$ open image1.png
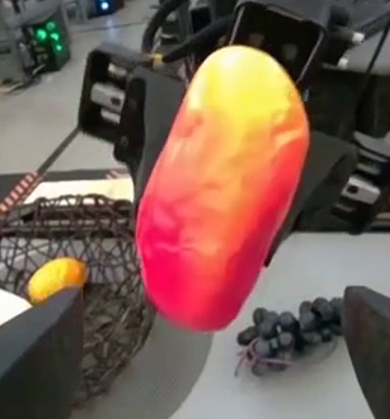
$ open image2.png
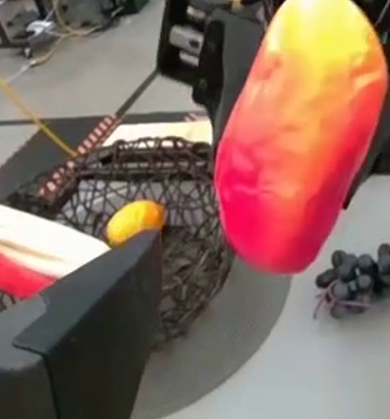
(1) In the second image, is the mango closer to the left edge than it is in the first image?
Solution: no
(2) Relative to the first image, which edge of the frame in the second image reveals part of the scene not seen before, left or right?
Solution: left
